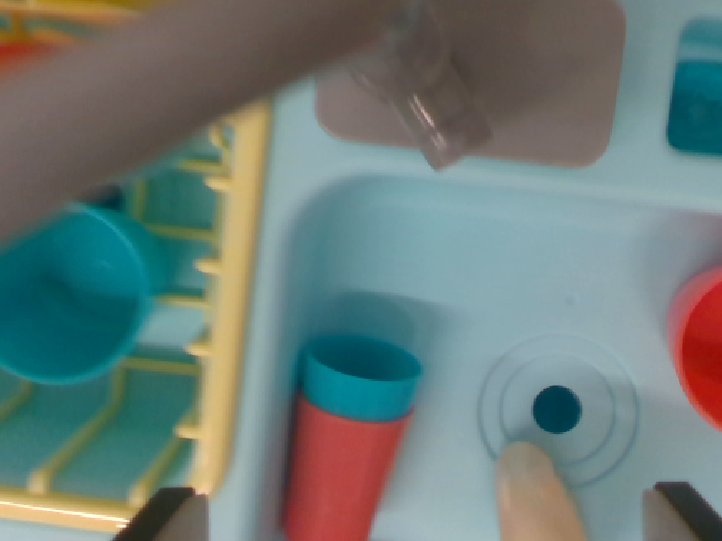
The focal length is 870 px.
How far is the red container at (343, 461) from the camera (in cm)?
29.6
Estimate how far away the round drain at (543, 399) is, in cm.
32.3
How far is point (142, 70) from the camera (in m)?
0.100
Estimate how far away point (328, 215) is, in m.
0.308
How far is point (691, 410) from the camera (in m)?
0.327
